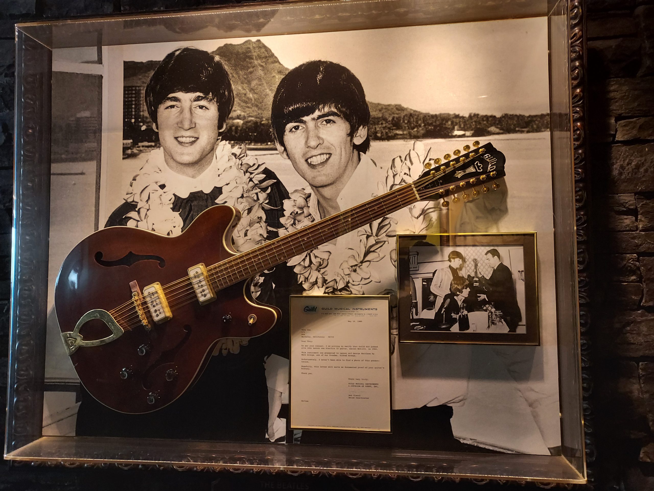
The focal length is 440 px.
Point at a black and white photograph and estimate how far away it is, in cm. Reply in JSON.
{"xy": [306, 175], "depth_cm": 97.8}
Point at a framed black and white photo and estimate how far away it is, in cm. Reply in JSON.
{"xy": [468, 289], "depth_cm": 92.0}
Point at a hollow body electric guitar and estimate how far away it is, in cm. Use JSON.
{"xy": [201, 286], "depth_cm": 91.6}
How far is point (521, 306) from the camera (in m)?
0.911
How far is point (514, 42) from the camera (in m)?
0.942
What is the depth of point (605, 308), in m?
0.912
